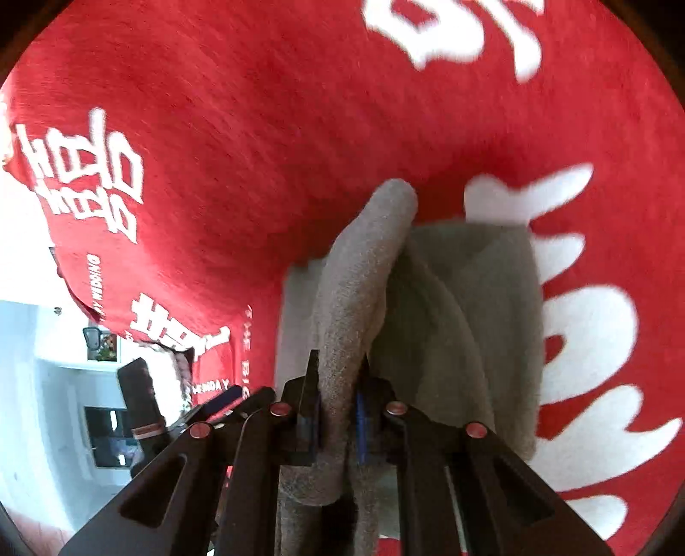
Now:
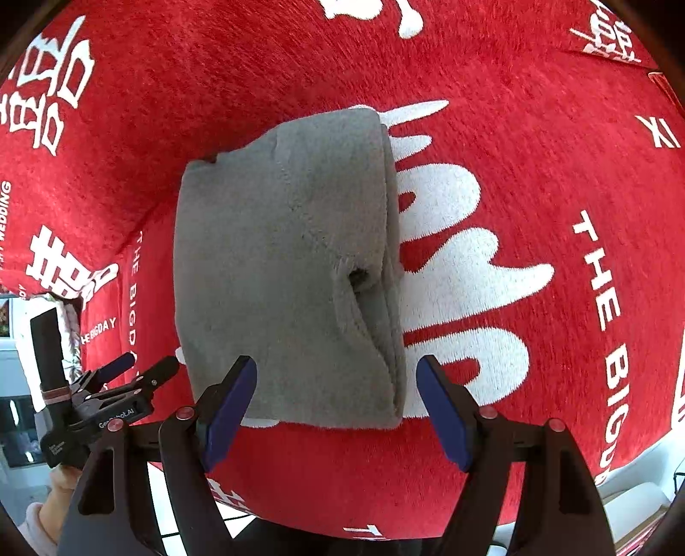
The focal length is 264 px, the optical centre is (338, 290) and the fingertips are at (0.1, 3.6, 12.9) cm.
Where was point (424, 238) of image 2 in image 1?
[567, 401]
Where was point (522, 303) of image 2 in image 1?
[640, 468]
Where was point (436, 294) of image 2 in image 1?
[565, 463]
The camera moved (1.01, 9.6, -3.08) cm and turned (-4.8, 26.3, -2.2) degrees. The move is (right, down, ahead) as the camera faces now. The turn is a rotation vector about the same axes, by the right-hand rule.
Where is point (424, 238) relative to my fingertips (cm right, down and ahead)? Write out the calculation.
Same point in image 1: (567, 401)
Lens distortion: too large to triangulate
Depth by eye ≈ 18.2 cm
Right of the camera ≈ 6.3 cm
Down from the camera ≈ -3.8 cm
Offset = (right, down, depth) - fingertips = (6.3, -3.8, 18.2) - (0.1, 3.6, 12.9) = (6.2, -7.4, 5.3) cm
Is that point where the fingertips would close? no
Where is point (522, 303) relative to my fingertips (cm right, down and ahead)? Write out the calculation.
Same point in image 1: (640, 468)
Lens distortion: too large to triangulate
Depth by eye ≈ 15.1 cm
Right of the camera ≈ 12.8 cm
Down from the camera ≈ 0.9 cm
Offset = (right, down, depth) - fingertips = (12.8, 0.9, 15.1) - (0.1, 3.6, 12.9) = (12.7, -2.7, 2.2) cm
Is that point where the fingertips would close? no
